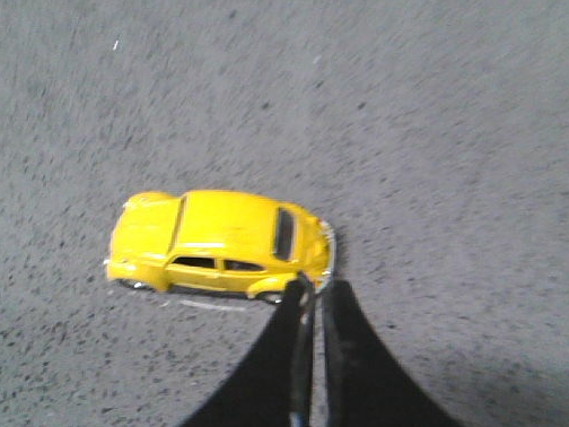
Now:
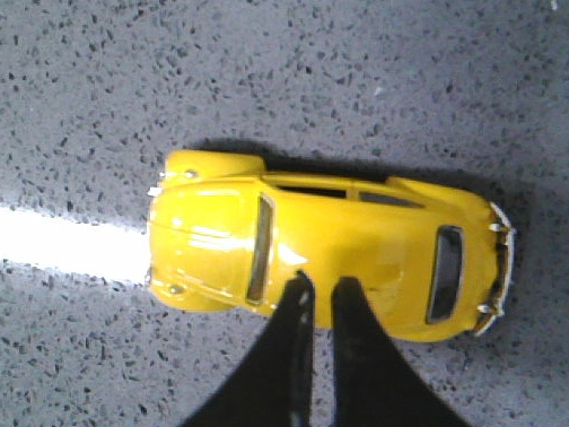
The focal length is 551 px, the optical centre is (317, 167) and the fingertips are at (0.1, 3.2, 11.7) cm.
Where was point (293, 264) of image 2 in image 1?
[196, 229]
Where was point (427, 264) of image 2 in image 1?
[269, 222]
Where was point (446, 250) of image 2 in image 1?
[282, 218]
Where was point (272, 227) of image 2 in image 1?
[185, 211]
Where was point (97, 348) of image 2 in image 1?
[60, 332]
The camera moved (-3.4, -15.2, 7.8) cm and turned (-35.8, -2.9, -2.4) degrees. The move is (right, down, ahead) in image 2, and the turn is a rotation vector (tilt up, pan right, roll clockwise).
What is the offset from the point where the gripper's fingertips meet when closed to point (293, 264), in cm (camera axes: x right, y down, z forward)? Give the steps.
Same point in image 1: (196, 229)
Lens distortion: small
With the camera's turn undone = (196, 229) rotated by (35.8, 2.9, 2.4) degrees = (216, -148)
Shift in y = -148 - 264 = -412 px
Pixels from centre = -148 - 167 = -315 px
Depth = (focal length * move down - pixels from centre * move ahead) / shift = (551 * (-15.2) - (-315) * 7.8) / (-412) = (-8375.2 - (-2457)) / (-412) = -5918.2 / (-412) = 14.4 cm
Right of the camera = (x - centre x) * depth / focal length = (293 - 317) * 14.4 / 551 = -0.6 cm
Down from the camera = (y - centre y) * depth / focal length = (264 - 167) * 14.4 / 551 = 2.5 cm
Offset = (right, down, depth) - fingertips = (-0.6, 2.5, 14.4) - (0.1, 3.2, 11.7) = (-0.7, -0.7, 2.7) cm
Between the fingers? no
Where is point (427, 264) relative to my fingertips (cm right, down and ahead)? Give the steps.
Same point in image 1: (269, 222)
Lens distortion: small
With the camera's turn undone = (269, 222) rotated by (35.8, 2.9, 2.4) degrees = (298, -154)
Shift in y = -154 - 264 = -418 px
Pixels from centre = -154 - 167 = -321 px
Depth = (focal length * move down - pixels from centre * move ahead) / shift = (551 * (-15.2) - (-321) * 7.8) / (-418) = (-8375.2 - (-2503.8)) / (-418) = -5871.4 / (-418) = 14.0 cm
Right of the camera = (x - centre x) * depth / focal length = (427 - 317) * 14.0 / 551 = 2.8 cm
Down from the camera = (y - centre y) * depth / focal length = (264 - 167) * 14.0 / 551 = 2.5 cm
Offset = (right, down, depth) - fingertips = (2.8, 2.5, 14.0) - (0.1, 3.2, 11.7) = (2.7, -0.7, 2.3) cm
Between the fingers? no
